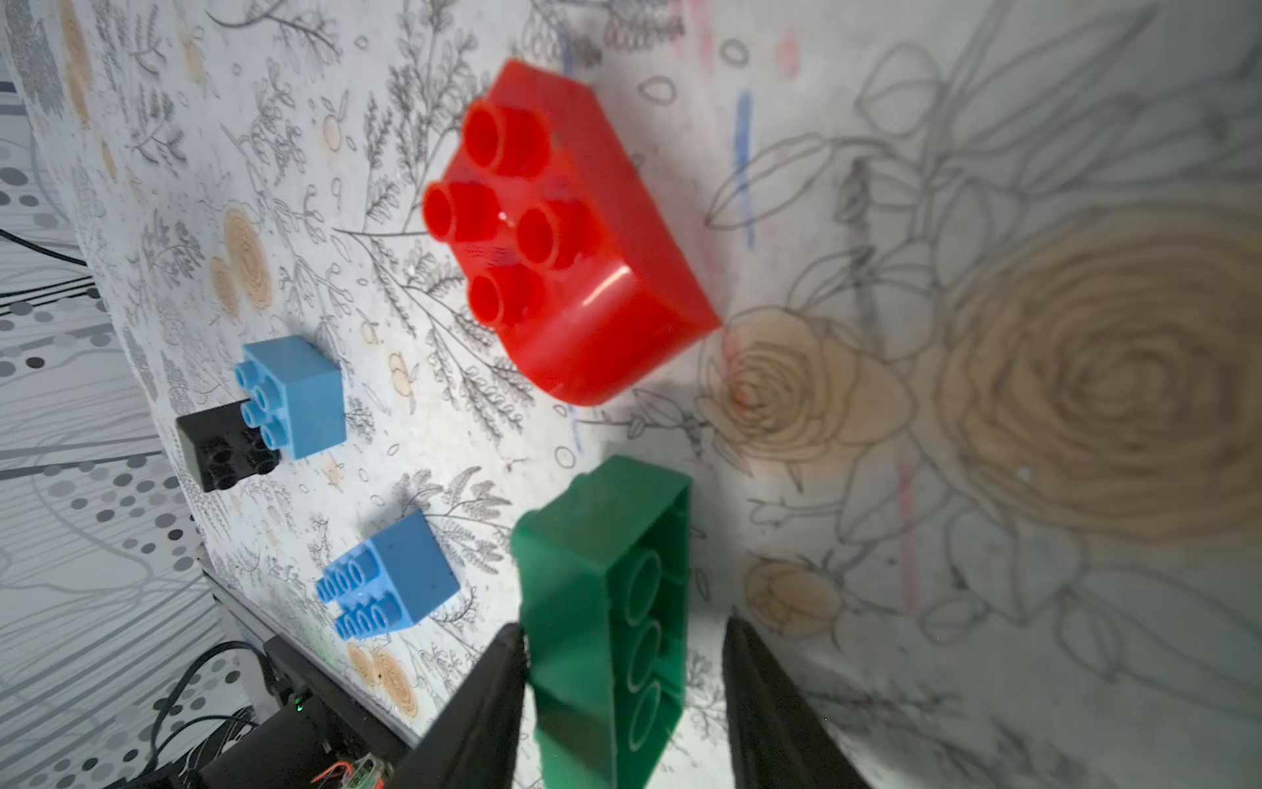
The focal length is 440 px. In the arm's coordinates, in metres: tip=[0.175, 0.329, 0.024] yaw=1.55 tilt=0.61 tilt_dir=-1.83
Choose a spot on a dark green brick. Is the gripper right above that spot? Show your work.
Dark green brick: pixel (608, 601)
Spot straight below the gripper: (627, 646)
Gap right in the picture ≈ 0.005 m (as if seen from straight overhead; perspective puts the point's pixel left of the landing spot)
Gap up in the picture ≈ 0.024 m
Picture right, in the arm's axes = (cos(yaw), sin(yaw)) = (cos(1.55), sin(1.55)) = (0.021, 1.000)
Picture up, in the arm's axes = (-sin(yaw), cos(yaw)) = (-1.000, 0.021)
Move = gap right * picture right + gap up * picture up = 0.005 * (0.021, 1.000) + 0.024 * (-1.000, 0.021) = (-0.024, 0.006) m
New position = tip + move = (0.175, 0.329) + (-0.024, 0.006) = (0.151, 0.335) m
Length of the move = sqrt((-0.024)^2 + 0.006^2) = 0.025 m
Lined up (within 0.02 m)? 0.025 >= 0.02, so no
